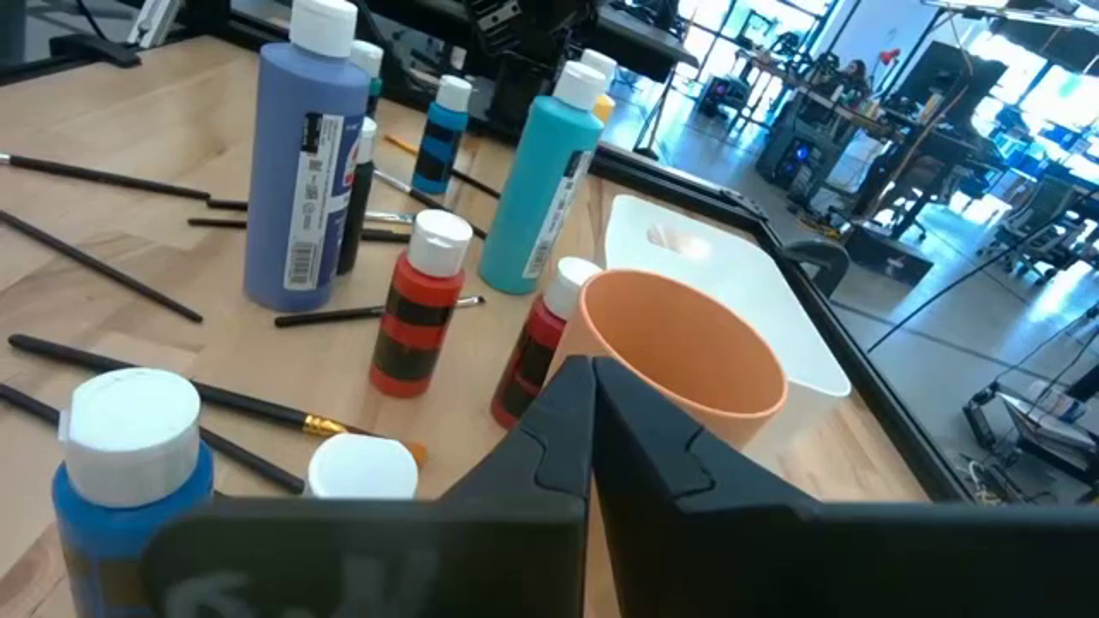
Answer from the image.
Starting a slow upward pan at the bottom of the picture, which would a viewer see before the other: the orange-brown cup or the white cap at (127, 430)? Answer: the white cap
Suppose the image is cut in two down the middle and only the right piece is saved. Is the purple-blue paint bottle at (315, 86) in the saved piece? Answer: no
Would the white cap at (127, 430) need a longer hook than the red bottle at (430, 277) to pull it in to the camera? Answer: no
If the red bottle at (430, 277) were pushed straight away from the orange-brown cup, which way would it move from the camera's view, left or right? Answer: left
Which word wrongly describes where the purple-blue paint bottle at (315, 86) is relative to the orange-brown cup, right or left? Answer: right
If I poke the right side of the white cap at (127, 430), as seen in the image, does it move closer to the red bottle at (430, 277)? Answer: no
